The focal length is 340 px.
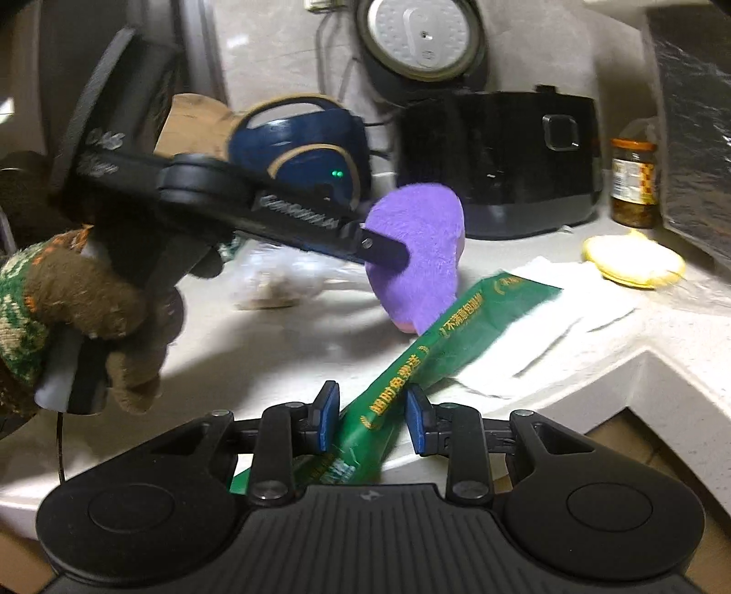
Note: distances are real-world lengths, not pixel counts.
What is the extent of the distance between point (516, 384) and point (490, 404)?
0.021 m

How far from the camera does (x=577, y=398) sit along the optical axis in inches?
6.28

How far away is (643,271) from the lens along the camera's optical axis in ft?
0.729

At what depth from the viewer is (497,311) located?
0.201m

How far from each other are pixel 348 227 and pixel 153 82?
11.6 centimetres

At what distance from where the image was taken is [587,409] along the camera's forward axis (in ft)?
0.551

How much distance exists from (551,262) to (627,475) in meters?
0.281

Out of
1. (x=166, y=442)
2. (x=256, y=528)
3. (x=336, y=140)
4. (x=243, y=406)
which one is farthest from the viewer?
(x=336, y=140)

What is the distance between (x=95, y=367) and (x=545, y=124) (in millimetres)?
421

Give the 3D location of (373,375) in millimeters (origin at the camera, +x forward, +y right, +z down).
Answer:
(207, 1, 39)

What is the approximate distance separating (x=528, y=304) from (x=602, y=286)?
0.093 metres

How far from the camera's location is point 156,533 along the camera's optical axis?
0.124 feet

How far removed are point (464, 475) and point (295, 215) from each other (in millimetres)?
111

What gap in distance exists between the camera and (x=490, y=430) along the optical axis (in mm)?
92

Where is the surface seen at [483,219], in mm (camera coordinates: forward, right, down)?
(355, 122, -102)

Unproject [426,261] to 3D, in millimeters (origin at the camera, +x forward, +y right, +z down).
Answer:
(201, 32, -30)

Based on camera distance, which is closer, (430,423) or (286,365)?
(430,423)

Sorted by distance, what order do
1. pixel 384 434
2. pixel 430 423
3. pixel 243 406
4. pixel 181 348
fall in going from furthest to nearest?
pixel 181 348
pixel 243 406
pixel 384 434
pixel 430 423

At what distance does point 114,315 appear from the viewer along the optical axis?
0.394 ft

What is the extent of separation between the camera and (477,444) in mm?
77

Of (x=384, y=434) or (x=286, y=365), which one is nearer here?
(x=384, y=434)

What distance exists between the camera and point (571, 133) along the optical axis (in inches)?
11.60

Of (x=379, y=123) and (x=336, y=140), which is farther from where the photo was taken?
(x=379, y=123)
